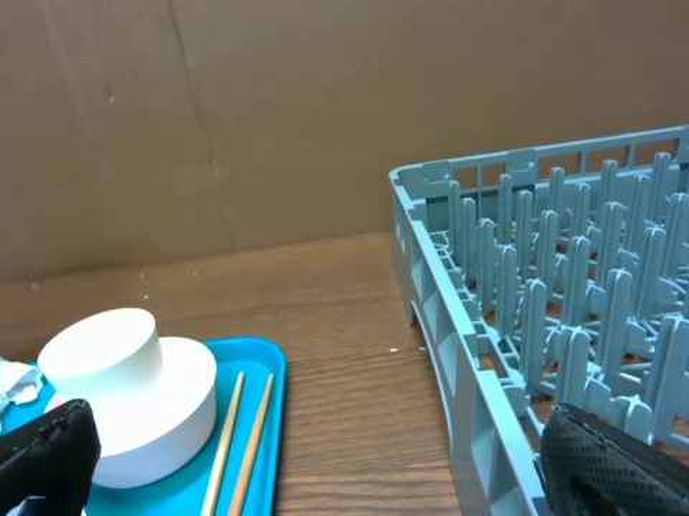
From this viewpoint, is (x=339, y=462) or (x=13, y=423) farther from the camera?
(x=13, y=423)

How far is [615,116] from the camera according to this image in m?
0.58

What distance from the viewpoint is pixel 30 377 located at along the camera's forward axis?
0.40 metres

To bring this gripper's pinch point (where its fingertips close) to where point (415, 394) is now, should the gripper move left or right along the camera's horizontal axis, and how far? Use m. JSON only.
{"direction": "right", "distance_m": 0.059}

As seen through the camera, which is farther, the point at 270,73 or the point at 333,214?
the point at 333,214

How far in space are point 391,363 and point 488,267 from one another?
12.0 centimetres

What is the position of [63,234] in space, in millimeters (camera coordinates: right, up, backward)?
(-387, 33, -616)

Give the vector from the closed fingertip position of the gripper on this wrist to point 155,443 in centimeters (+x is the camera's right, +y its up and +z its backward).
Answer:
(-11.0, -8.0, -18.3)

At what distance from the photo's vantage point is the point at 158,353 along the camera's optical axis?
314 millimetres

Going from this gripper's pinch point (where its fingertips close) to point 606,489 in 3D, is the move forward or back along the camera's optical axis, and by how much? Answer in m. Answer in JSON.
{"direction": "back", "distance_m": 0.017}

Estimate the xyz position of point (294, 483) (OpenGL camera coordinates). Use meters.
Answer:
(-0.032, -0.144, -0.295)

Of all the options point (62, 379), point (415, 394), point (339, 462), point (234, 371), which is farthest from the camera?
point (234, 371)

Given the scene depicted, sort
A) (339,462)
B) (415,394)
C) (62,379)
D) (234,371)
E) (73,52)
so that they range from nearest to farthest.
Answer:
(62,379) → (339,462) → (415,394) → (234,371) → (73,52)

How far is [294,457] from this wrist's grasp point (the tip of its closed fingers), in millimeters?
243

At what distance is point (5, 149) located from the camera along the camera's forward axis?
0.56 meters

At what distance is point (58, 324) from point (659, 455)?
1.926ft

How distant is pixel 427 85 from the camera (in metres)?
0.55

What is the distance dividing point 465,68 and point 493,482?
1.557 ft

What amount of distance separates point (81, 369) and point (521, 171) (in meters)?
0.47

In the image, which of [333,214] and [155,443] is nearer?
[155,443]

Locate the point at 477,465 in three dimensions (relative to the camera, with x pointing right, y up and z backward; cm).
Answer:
(6.3, -9.9, -22.5)

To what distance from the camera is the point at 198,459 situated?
31.6 cm

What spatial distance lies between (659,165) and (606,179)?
46 millimetres

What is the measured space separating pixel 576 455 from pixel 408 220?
313 mm

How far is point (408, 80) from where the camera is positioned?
55.1 cm

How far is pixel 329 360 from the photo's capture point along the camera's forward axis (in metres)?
0.40

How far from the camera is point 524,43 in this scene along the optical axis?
53.9cm
